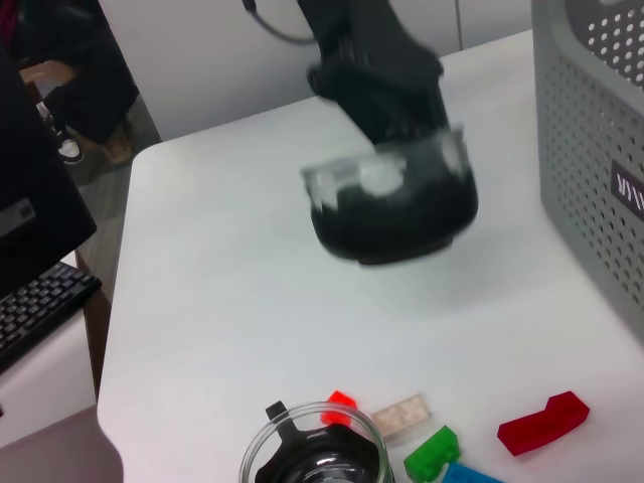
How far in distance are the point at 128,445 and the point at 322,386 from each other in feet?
0.43

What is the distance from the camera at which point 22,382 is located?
2.466ft

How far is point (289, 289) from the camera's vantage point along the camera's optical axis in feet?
1.54

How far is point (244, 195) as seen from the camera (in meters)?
0.58

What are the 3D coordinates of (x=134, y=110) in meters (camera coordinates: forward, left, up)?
(2.447, 0.772, 0.538)

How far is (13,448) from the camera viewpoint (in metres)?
0.69

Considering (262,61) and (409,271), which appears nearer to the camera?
(409,271)

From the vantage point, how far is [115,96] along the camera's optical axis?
212.3 centimetres

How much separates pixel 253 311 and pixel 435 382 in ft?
0.50

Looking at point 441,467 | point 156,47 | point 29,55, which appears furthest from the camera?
point 29,55

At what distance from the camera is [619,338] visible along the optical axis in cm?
36.7

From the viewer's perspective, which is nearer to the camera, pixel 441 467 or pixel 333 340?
pixel 441 467

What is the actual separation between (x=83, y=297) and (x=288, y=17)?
1.487ft

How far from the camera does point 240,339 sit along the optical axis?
17.38 inches

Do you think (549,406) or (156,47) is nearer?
(549,406)

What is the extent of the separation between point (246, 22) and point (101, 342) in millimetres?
453

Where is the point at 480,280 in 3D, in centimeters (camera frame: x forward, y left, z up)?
(42.9, -10.7, -2.5)

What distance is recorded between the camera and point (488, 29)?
0.74 metres

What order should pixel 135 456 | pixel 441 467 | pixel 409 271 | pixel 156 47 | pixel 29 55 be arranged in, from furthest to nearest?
pixel 29 55, pixel 156 47, pixel 409 271, pixel 135 456, pixel 441 467

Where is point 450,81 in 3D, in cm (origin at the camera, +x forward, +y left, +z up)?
(66.2, -13.2, 17.7)

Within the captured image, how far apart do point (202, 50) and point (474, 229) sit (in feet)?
1.39

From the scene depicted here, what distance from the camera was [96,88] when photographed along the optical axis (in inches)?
82.73

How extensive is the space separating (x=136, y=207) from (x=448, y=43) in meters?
0.42
